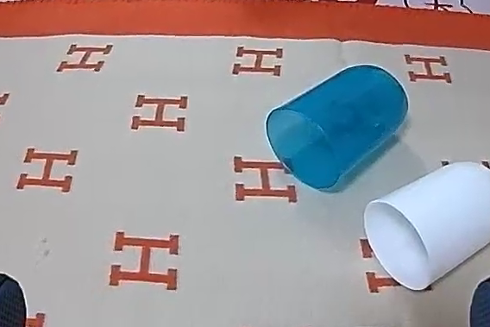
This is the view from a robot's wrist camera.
The object referred to as the blue plastic cup is roughly 11.2 cm long.
In reality, the blue plastic cup is 7.2 cm wide.
Along the camera's viewing axis, the blue plastic cup is 37.7 cm out.
